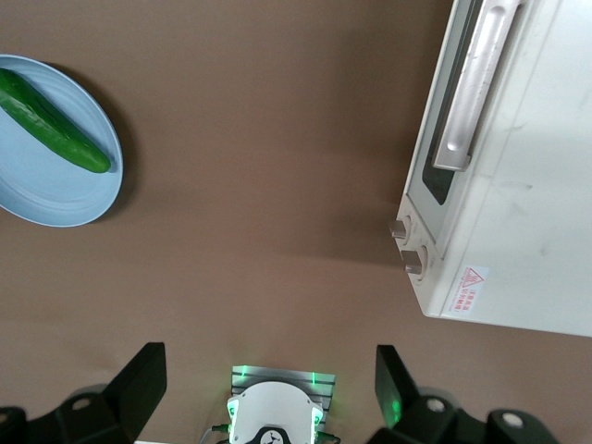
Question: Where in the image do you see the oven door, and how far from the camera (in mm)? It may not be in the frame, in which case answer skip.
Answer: (460, 112), 269 mm

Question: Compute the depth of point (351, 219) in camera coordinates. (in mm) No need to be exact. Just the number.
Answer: 521

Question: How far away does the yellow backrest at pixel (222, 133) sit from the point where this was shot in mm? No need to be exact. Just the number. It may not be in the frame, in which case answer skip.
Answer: skip

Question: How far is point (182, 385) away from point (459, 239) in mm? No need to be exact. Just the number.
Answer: 618

